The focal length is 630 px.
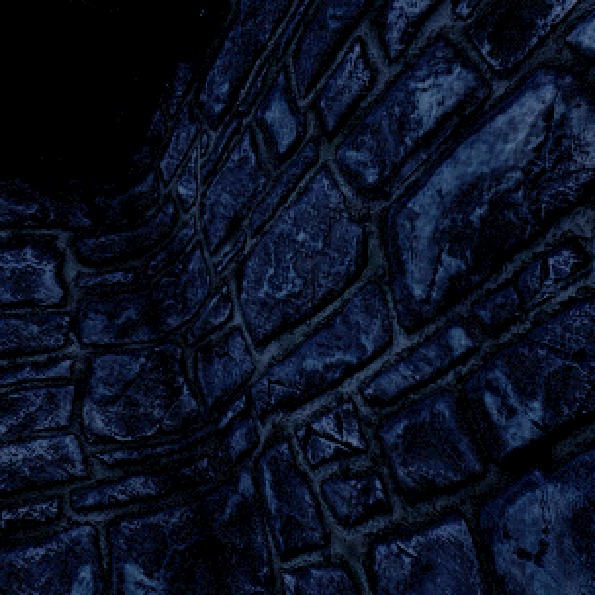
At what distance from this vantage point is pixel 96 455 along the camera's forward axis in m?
4.17

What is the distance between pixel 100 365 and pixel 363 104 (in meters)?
2.68

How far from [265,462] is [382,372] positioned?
1.22 m

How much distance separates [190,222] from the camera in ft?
14.8

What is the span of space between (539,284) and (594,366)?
13.4 inches

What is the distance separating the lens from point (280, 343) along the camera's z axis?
3.58 metres

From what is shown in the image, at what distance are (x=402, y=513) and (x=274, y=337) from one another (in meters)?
1.26

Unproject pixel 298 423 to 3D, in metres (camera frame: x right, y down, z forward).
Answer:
(0.01, 0.69, 3.46)

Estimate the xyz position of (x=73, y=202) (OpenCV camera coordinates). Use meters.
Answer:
(-1.76, -0.76, 5.06)

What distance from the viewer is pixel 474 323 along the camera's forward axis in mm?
2428

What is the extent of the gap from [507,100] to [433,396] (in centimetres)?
122

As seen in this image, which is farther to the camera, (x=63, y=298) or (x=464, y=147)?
(x=63, y=298)

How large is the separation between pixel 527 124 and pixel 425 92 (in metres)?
0.55

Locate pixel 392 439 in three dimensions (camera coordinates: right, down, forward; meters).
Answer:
(0.44, 0.64, 2.84)

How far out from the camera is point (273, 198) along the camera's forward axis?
3.60 metres

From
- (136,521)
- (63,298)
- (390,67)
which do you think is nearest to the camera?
(390,67)

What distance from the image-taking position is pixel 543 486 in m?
2.20

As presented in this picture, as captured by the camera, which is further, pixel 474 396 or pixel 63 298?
pixel 63 298

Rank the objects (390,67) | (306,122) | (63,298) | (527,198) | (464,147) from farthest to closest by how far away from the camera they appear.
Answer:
(63,298), (306,122), (390,67), (464,147), (527,198)

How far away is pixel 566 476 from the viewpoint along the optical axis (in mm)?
2122

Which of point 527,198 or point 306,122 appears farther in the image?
point 306,122

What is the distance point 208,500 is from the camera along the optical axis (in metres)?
4.18

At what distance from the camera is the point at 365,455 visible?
118 inches
